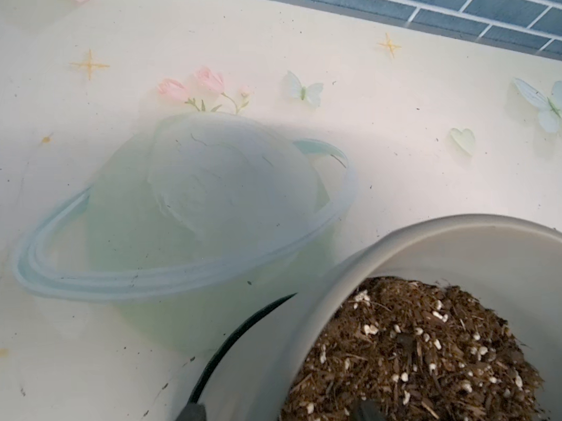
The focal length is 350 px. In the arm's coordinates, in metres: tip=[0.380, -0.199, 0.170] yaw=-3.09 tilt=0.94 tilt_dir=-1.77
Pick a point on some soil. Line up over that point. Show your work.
Soil: at (413, 349)
Where the gripper would land: (201, 394)
Error right in the picture ~ 0.072 m
Error up in the picture ~ 0.018 m
Picture right, in the arm's axes = (cos(yaw), sin(yaw)) = (cos(-3.09), sin(-3.09)) = (-0.999, -0.052)
Picture up, in the arm's axes = (-sin(yaw), cos(yaw)) = (0.052, -0.999)
Move = error right * picture right + error up * picture up = 0.072 * (-0.999, -0.052) + 0.018 * (0.052, -0.999) = (-0.071, -0.022) m
Target = tip + move = (0.380, -0.199) + (-0.071, -0.022) = (0.309, -0.221) m
Length of the move = sqrt((-0.071)**2 + (-0.022)**2) = 0.074 m
Lined up before moving (within 0.02 m)? 0.074 >= 0.02, so no
